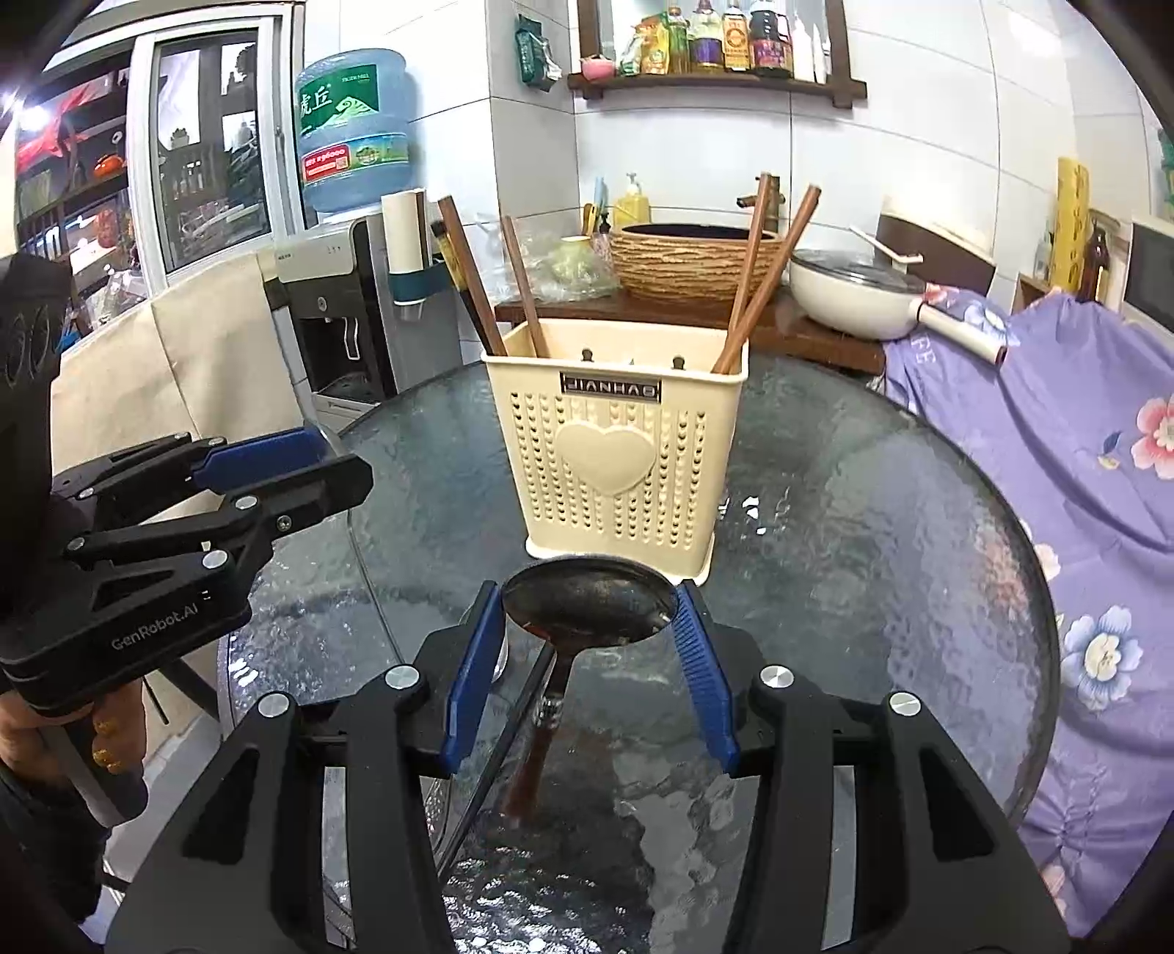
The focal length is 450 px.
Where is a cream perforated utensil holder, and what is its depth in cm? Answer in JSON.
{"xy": [617, 442], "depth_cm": 24.6}
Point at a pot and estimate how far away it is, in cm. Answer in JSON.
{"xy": [850, 293], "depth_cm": 63.5}
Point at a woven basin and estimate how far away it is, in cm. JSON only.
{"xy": [658, 260], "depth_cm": 77.4}
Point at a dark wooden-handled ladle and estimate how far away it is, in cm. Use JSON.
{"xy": [580, 604], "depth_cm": 11.9}
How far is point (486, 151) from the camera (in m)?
0.780
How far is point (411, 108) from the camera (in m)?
0.739
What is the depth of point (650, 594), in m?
0.118
